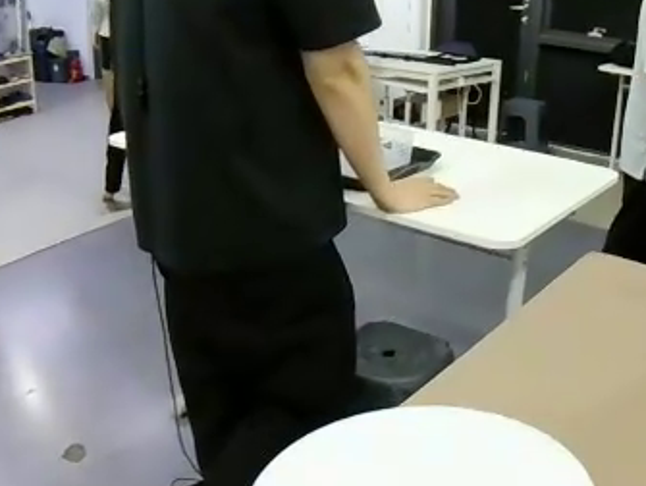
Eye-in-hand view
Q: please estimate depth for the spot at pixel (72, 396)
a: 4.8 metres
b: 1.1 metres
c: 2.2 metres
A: c
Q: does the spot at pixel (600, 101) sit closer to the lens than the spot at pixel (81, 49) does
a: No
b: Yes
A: b
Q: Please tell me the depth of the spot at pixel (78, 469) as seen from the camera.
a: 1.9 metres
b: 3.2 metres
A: a
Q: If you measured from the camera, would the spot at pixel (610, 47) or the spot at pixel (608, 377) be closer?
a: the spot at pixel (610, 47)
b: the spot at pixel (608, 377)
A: b
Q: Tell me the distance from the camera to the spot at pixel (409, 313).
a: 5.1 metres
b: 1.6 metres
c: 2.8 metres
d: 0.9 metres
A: c
